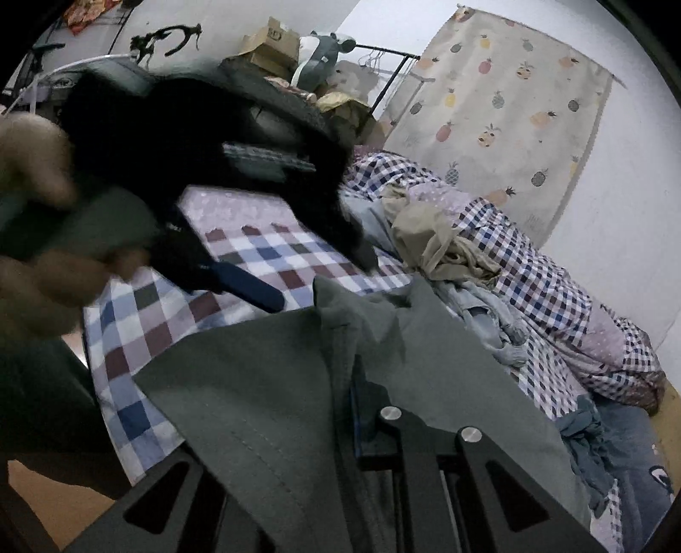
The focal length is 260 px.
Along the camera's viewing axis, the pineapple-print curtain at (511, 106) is 36.1 inches out.
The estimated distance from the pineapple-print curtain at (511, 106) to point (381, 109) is 32.5 inches.
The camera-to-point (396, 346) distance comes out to 8.8 inches.
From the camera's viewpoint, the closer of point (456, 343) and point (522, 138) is point (456, 343).
